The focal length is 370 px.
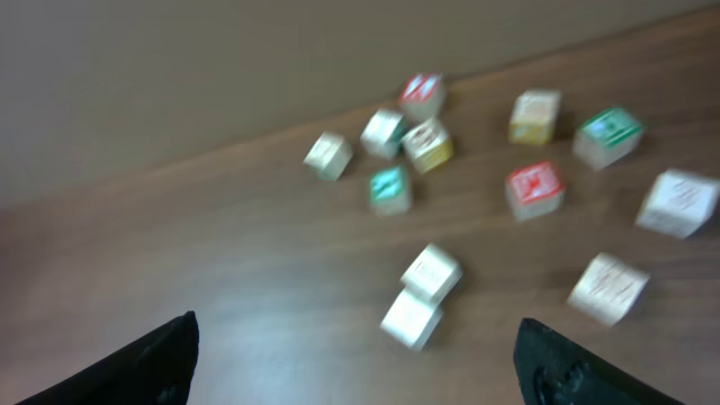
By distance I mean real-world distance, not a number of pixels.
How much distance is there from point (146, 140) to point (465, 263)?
433mm

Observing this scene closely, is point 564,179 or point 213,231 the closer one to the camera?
point 564,179

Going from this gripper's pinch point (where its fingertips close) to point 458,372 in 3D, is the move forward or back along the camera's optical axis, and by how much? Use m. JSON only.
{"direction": "forward", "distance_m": 0.177}

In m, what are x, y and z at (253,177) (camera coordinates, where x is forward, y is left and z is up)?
(0.446, 0.125, 0.029)

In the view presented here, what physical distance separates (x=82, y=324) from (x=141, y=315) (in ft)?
0.307

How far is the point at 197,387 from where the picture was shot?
13.58 inches

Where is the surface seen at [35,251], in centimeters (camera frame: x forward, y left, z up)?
(54.4, 48.3, -7.5)

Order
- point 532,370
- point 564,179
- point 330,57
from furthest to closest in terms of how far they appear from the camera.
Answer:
point 330,57 → point 564,179 → point 532,370

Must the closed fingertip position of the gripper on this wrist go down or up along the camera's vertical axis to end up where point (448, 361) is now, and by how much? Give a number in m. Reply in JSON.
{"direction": "down", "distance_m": 0.088}

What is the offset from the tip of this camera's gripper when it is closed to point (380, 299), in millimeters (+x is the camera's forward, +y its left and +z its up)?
(225, -22, -51)

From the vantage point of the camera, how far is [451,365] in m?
0.276

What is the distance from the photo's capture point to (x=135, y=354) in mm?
71

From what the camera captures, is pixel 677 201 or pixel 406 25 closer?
pixel 677 201

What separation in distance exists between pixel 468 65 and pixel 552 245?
0.688 feet

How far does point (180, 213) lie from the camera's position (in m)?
0.465

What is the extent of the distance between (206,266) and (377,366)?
0.227 meters

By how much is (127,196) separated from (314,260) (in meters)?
0.336

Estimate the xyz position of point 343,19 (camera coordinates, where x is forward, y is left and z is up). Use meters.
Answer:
(0.340, 0.012, 0.170)

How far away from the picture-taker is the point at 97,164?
0.531 metres

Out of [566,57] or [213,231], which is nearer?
[566,57]

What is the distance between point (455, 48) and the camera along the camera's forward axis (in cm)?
37.0

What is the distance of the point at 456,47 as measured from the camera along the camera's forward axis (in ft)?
1.209

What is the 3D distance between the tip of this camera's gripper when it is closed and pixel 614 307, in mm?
216

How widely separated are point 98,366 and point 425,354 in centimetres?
25.8

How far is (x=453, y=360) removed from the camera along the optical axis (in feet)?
0.907

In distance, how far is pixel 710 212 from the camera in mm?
235

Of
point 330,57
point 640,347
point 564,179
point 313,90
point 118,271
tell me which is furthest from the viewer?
point 118,271
